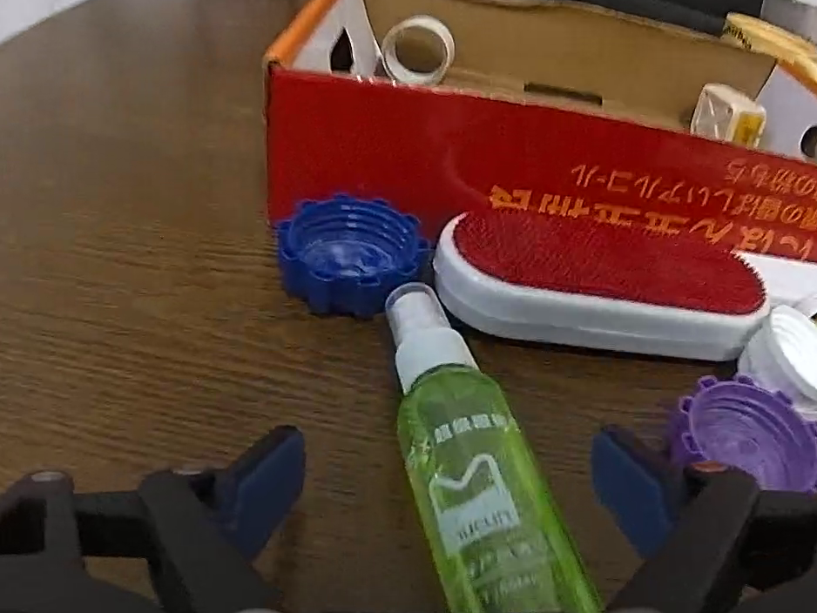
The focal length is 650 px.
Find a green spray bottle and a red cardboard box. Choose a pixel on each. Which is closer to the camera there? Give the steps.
Green spray bottle: at (480, 472), depth ≈ 13.8 cm
Red cardboard box: at (541, 167), depth ≈ 24.9 cm
Depths: 13.8 < 24.9
Closer: green spray bottle
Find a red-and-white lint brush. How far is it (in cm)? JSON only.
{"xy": [597, 285], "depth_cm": 22.4}
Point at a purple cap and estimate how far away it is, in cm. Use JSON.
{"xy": [750, 433], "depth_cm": 18.7}
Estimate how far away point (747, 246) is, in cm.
27.1
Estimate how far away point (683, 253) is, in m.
0.249
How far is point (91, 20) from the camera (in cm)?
48.8
